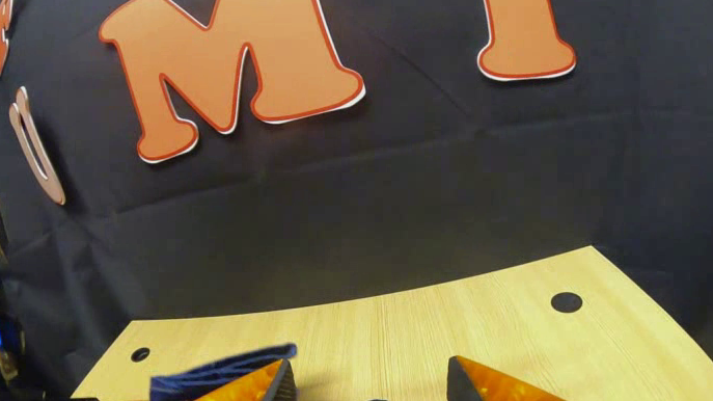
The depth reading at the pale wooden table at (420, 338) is 17.9 in.
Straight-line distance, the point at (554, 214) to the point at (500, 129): 8.0 in.
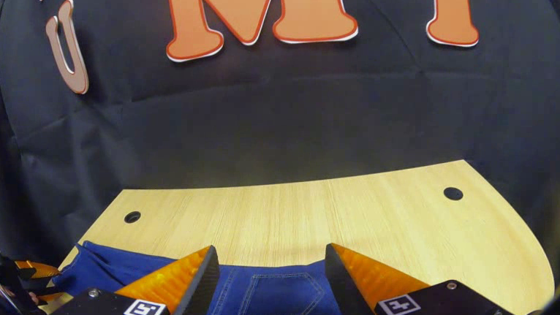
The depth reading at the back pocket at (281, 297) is 11.5 in.
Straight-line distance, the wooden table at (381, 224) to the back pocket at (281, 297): 10.1 in.
